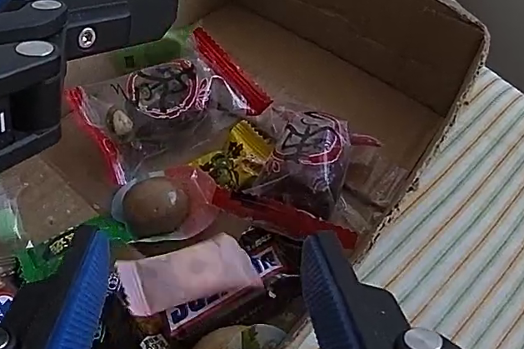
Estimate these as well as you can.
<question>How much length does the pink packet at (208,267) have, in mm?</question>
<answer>~47 millimetres</answer>
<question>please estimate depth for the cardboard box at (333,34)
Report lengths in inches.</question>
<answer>~11.2 inches</answer>
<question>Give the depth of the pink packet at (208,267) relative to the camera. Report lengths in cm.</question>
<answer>~17.7 centimetres</answer>
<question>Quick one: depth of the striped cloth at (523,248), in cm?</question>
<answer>~20.1 centimetres</answer>
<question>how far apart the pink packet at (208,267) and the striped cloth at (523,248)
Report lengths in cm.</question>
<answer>~15.1 centimetres</answer>
